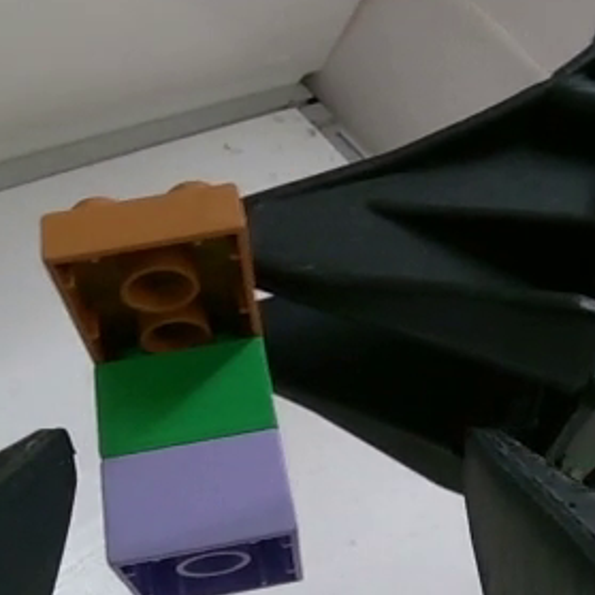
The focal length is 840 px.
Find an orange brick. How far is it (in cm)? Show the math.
Pixel: (150, 274)
Opposite edges: (58, 286), (248, 256)
Span in the image = √((248 - 58)² + (286 - 256)²) = 192 px
True span ≈ 3.0 cm
Depth = focal length × true span / span in the image = 840 × 3.0 / 192 = 13.1 cm
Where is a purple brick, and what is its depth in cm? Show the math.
Pixel: (197, 512)
Opposite edges: (106, 538), (291, 504)
Span in the image = √((291 - 106)² + (538 - 504)²) = 188 px
True span ≈ 3.1 cm
Depth = focal length × true span / span in the image = 840 × 3.1 / 188 = 13.9 cm
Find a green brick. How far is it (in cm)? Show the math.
Pixel: (197, 395)
Opposite edges: (98, 411), (270, 382)
Span in the image = √((270 - 98)² + (411 - 382)²) = 174 px
True span ≈ 3.1 cm
Depth = focal length × true span / span in the image = 840 × 3.1 / 174 = 15.0 cm
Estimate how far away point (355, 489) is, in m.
0.540
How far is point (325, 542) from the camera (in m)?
0.505
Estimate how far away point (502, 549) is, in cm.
12.2
